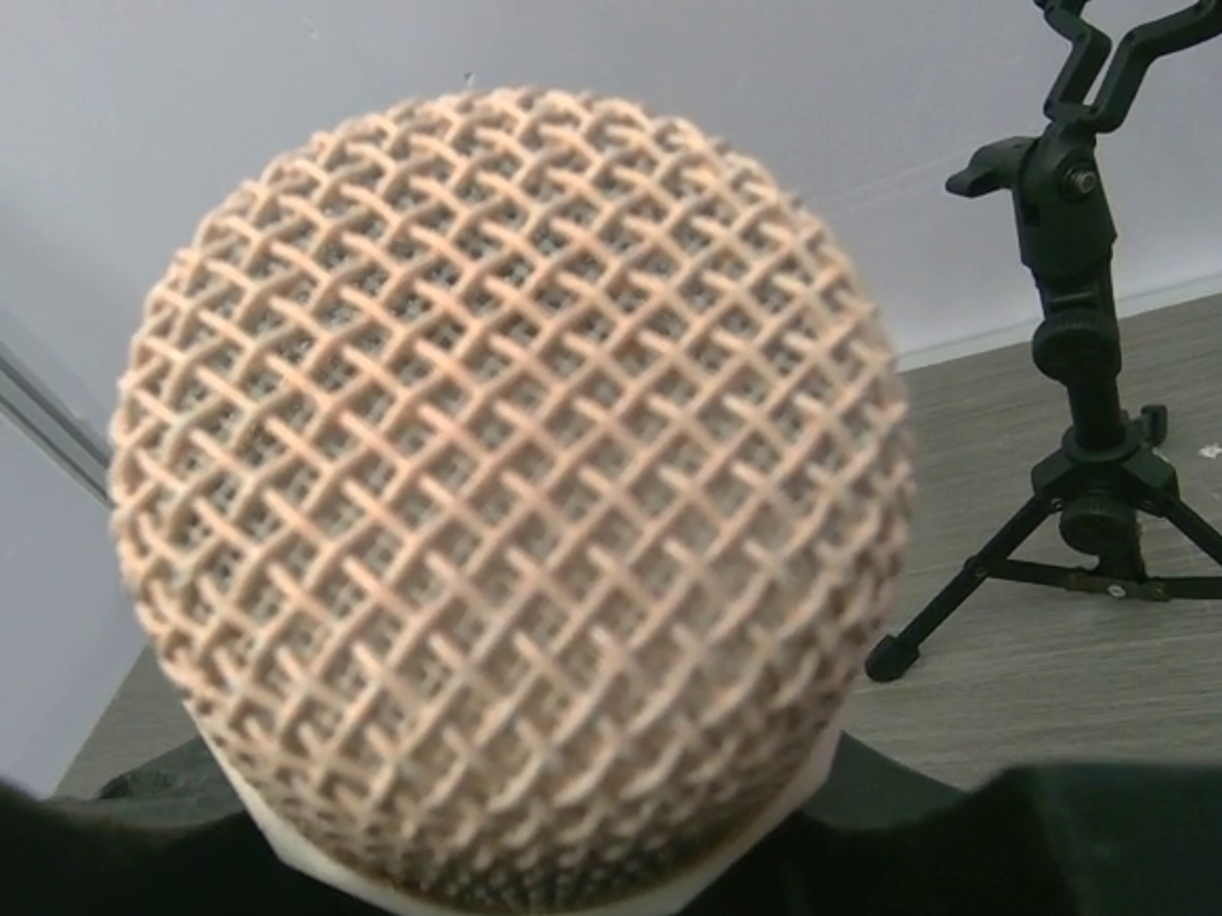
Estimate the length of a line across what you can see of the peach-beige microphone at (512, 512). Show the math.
Physical size ≈ 5.7 cm
Endpoints: (124, 572), (907, 453)
Apparent size = √((907 − 124)² + (572 − 453)²) = 792 px
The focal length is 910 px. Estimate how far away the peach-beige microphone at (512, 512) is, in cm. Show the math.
Depth = focal length × physical size ÷ apparent size = 910 × 5.7 ÷ 792 = 6.5 cm
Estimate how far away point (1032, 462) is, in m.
0.394
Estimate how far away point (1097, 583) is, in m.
0.330
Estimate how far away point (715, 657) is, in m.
0.061
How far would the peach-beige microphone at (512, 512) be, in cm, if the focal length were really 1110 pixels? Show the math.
Depth = focal length × physical size ÷ apparent size = 1110 × 5.7 ÷ 792 = 8.0 cm
